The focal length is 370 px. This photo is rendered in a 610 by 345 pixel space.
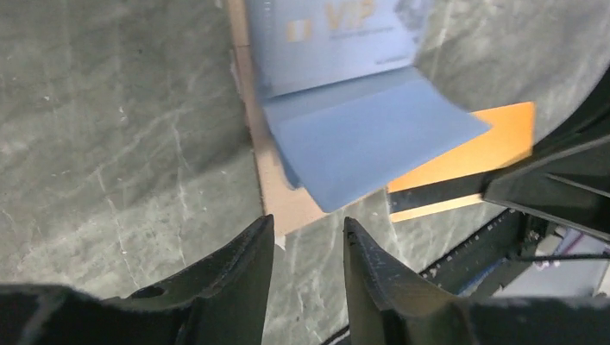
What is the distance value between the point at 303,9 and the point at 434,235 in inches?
8.88

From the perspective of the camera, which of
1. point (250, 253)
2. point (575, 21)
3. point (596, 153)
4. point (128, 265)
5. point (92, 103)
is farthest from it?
point (575, 21)

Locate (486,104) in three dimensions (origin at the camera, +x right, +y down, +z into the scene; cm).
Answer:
(13.8, -5.2, 27.7)

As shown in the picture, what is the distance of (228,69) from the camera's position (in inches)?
6.39

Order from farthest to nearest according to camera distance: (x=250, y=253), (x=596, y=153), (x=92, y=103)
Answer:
(x=596, y=153) → (x=92, y=103) → (x=250, y=253)

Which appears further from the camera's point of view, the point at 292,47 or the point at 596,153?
the point at 596,153

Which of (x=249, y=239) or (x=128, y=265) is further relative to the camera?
(x=128, y=265)

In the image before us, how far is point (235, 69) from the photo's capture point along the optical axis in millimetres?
164

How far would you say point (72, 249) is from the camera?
0.15 meters

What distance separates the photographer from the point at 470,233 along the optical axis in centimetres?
34.1

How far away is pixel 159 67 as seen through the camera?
148 millimetres

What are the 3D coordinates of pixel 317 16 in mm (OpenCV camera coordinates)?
(5, -63, 151)

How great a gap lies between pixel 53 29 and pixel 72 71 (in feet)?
0.04

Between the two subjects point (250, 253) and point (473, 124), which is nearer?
point (250, 253)

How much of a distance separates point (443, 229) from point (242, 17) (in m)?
0.24

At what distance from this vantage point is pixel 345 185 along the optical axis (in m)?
0.15

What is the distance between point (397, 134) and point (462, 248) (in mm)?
220

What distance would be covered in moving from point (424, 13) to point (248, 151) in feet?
0.36

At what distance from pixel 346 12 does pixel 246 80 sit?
5.2 cm

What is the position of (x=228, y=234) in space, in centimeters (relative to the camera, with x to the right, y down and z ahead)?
(-3.9, 3.2, 19.4)

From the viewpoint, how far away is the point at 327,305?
0.26m

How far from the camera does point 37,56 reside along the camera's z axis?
0.13 m

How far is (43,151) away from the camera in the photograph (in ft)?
0.45
